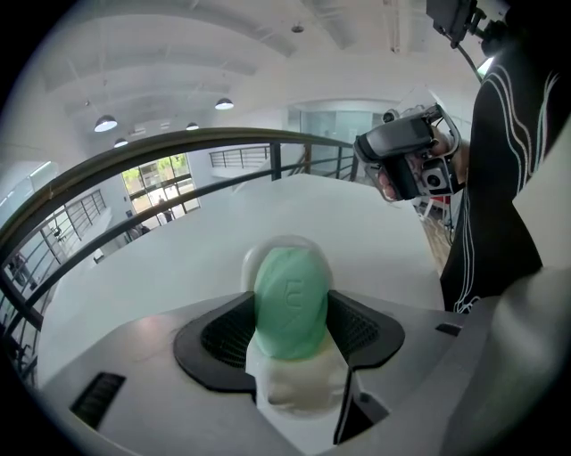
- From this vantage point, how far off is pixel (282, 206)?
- around 0.43 meters
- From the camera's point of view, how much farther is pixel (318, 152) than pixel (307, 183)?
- around 4.42 meters
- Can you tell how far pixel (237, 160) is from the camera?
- around 6.04 meters
